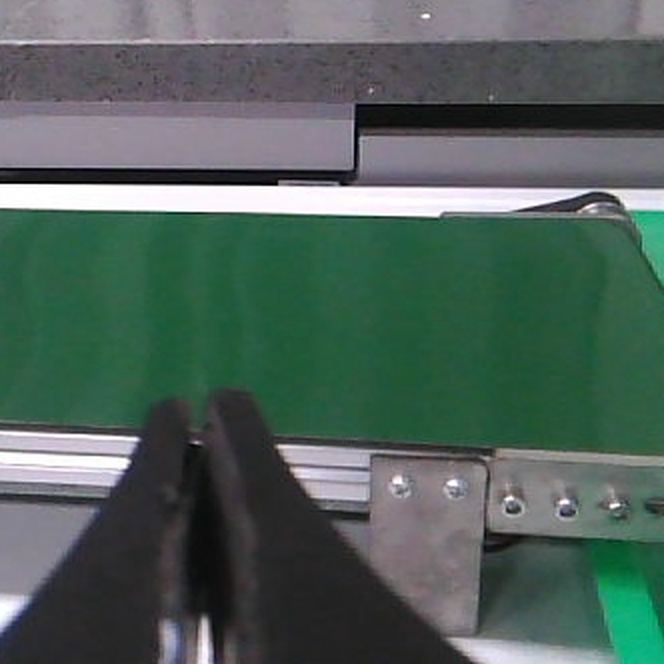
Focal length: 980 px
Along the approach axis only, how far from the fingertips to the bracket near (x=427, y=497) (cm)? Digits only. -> 14.6
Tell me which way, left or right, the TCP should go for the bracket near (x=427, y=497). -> right
